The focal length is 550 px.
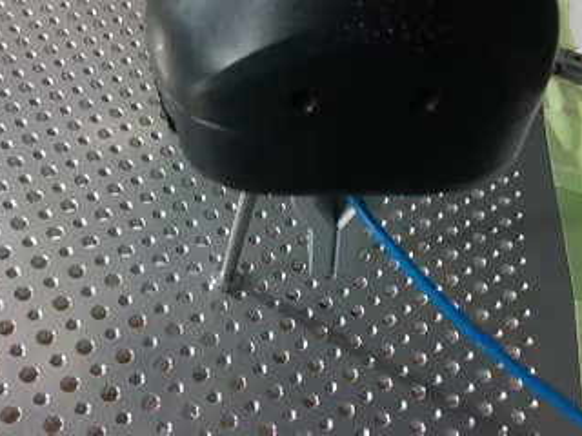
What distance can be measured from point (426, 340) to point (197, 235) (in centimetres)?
15.2

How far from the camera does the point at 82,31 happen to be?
1.343ft

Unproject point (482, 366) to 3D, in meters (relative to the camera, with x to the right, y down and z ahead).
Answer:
(0.115, 0.089, 0.329)

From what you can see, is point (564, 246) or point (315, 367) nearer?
point (315, 367)

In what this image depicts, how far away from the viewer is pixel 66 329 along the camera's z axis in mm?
287

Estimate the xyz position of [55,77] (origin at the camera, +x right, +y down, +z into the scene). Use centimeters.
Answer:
(-16.0, -9.5, 37.9)

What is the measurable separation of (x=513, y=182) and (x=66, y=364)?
1.090ft

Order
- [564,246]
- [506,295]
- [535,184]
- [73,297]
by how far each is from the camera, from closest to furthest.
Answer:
[73,297] < [506,295] < [564,246] < [535,184]

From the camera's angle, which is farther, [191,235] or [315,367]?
[191,235]

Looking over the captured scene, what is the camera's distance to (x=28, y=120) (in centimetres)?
35.5

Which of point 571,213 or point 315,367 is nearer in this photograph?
point 315,367

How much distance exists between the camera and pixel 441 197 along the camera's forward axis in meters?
0.396

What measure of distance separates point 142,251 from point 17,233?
2.70 inches

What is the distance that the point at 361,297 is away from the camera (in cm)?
33.6

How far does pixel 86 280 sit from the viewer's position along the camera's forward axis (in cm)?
30.4

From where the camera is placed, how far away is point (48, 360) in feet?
0.907

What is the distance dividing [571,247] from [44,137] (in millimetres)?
366

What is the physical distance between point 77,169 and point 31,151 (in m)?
0.030

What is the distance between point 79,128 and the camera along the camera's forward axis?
14.22 inches

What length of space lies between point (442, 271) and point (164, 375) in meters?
0.187

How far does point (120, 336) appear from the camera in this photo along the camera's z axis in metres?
0.291

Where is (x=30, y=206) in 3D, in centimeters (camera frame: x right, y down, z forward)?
(-15.1, -0.7, 32.2)

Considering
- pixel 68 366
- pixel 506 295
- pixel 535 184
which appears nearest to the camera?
pixel 68 366
